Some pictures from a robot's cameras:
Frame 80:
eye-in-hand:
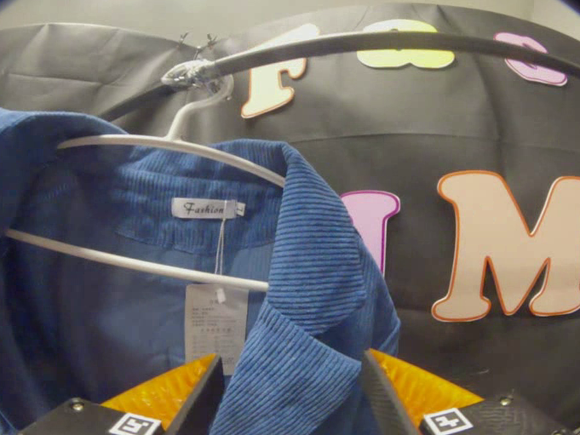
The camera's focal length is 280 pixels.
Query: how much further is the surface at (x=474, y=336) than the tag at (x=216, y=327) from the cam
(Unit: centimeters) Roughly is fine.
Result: 21
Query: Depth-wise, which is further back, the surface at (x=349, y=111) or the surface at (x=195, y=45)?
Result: surface at (x=195, y=45)
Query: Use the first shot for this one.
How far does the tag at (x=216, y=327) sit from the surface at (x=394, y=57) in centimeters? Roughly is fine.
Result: 75
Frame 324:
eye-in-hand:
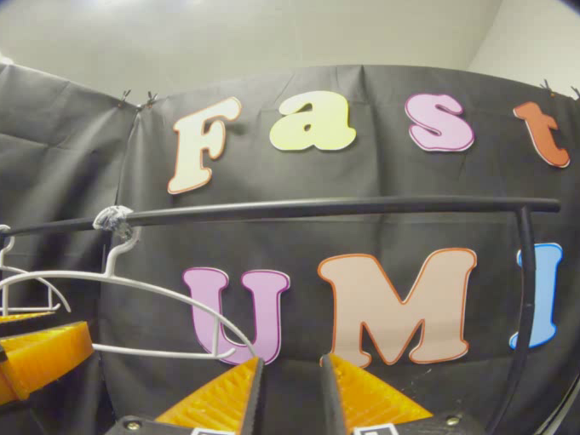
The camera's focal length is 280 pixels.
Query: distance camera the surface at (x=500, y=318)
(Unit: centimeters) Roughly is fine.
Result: 42
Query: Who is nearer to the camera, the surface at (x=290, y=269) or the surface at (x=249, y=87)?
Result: surface at (x=290, y=269)
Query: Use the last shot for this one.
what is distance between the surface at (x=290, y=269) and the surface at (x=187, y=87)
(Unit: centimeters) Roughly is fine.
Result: 113
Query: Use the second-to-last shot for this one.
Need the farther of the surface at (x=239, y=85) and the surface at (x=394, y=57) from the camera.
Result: surface at (x=239, y=85)
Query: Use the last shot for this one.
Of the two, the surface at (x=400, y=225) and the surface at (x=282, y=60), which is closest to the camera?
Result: surface at (x=400, y=225)
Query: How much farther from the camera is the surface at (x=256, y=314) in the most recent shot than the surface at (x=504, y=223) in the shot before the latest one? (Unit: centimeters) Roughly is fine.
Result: 19
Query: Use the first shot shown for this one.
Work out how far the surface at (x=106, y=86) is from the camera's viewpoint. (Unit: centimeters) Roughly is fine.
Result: 62
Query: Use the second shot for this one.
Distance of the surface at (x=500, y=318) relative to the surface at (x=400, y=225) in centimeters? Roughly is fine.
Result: 34
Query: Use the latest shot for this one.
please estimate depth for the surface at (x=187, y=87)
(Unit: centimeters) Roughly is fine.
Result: 113
